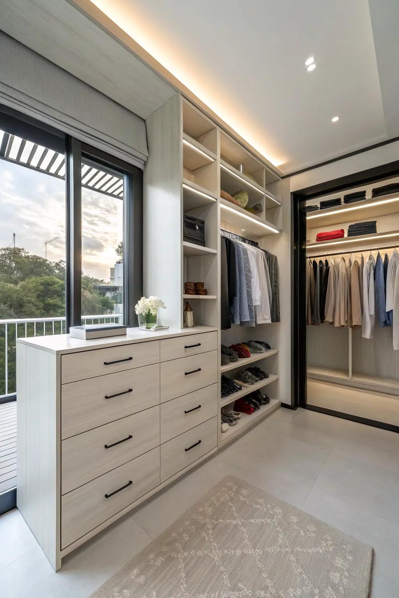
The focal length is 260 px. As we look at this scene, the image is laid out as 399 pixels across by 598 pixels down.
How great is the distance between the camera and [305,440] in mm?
2332

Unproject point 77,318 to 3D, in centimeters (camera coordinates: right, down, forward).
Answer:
(-84, 14, 183)

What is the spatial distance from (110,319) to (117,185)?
3.61 feet

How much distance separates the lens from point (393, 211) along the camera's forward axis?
3.10 m

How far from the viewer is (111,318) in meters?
2.13

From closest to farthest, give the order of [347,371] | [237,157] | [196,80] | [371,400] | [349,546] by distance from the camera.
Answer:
[349,546] → [196,80] → [237,157] → [371,400] → [347,371]

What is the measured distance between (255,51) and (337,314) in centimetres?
285

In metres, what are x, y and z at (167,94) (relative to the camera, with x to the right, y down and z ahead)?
(-0.23, -1.46, 1.89)

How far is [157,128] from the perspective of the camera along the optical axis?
2.08 m

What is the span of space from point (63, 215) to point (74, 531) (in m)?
1.83

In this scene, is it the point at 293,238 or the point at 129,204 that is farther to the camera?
the point at 293,238

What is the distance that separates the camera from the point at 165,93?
6.16 feet

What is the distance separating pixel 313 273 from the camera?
3615mm

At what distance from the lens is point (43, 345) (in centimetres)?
128

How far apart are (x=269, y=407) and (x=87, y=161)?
2838 mm

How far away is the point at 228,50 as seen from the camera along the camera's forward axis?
5.49ft

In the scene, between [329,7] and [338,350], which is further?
[338,350]

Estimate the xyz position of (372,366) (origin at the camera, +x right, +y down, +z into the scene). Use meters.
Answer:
(2.34, 0.92, 3.58)

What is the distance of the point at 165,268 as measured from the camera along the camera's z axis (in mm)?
2006

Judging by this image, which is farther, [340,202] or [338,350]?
[338,350]

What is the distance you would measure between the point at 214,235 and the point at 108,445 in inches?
64.2

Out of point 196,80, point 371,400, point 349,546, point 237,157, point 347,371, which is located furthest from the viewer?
point 347,371

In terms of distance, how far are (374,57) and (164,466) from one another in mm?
2925
